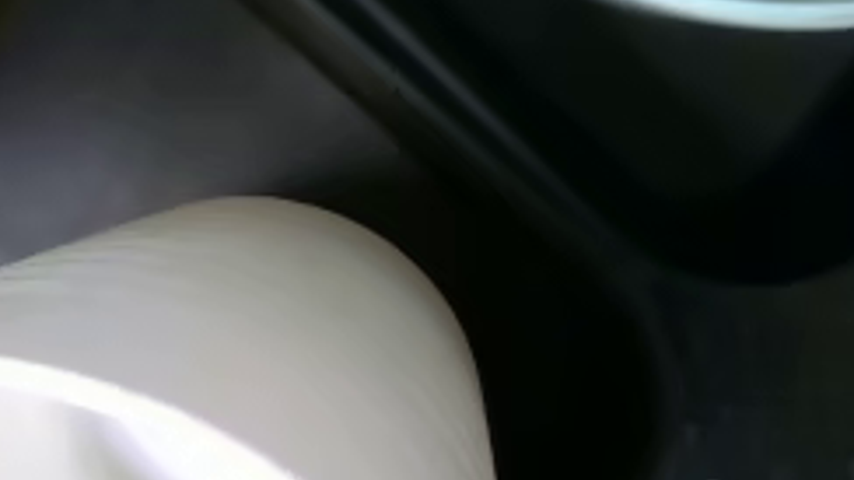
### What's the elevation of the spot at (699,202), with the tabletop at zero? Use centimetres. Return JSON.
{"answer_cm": 0.0}

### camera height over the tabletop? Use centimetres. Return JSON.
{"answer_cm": 16.2}

